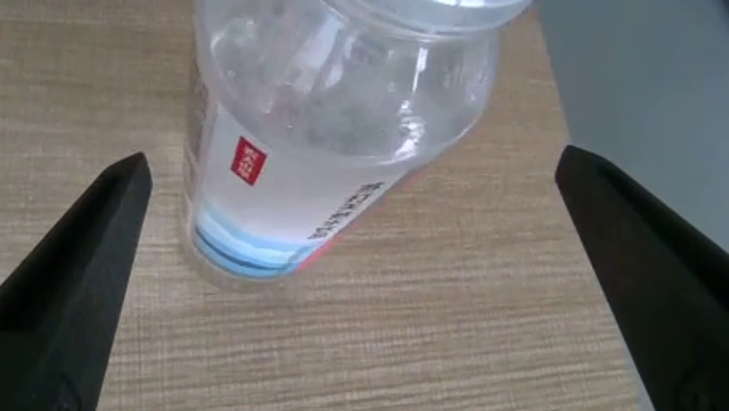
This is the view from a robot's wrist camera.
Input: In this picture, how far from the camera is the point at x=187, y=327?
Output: 20.7 cm.
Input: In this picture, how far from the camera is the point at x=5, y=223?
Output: 19.3 cm.
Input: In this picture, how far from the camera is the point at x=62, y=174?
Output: 20.7 cm.
